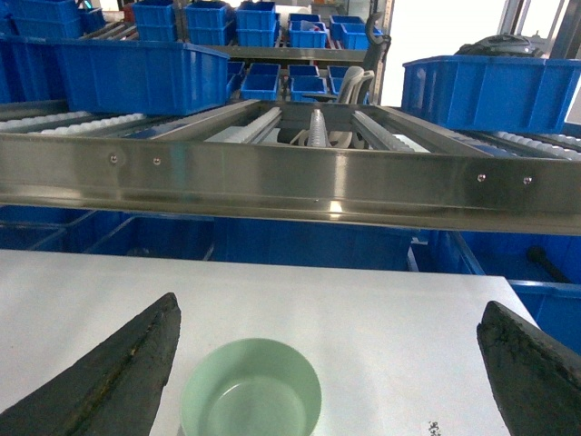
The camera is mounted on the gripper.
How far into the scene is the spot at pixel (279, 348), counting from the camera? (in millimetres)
360 millimetres
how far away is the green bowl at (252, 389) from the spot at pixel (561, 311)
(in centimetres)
71.1 centimetres
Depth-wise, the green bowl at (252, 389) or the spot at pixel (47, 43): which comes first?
the green bowl at (252, 389)
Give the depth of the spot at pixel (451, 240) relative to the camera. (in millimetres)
875 millimetres
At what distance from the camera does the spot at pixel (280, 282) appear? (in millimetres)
518 millimetres
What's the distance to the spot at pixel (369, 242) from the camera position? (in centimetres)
81.5 centimetres
